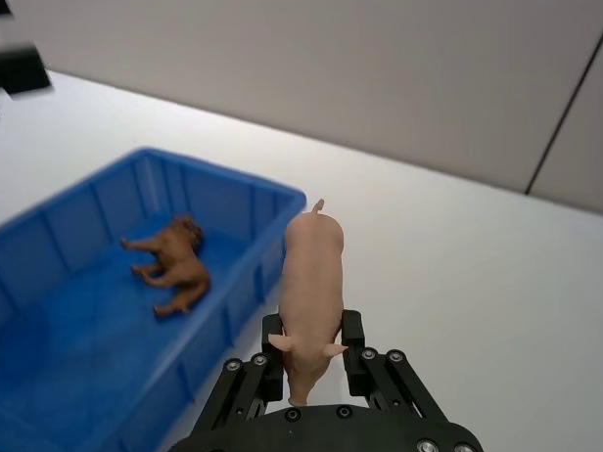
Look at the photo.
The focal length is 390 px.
Measure how far the point at <355, 328> and the pink pig at <312, 270> are from each other. In centimetres, please.
Roughly 3.1 centimeters.
Quick one: depth of the pink pig at <312, 270>? In centimetres, please.
Roughly 17.1 centimeters.
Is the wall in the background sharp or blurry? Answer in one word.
Blurry
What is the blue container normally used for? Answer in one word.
Storage
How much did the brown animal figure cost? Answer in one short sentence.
The photo doesn't show what the brown animal figure cost, so I can't tell.
Give me the range from the camera to the point at <143, 11>. In centimetres, please.
Roughly 57.9 centimeters.
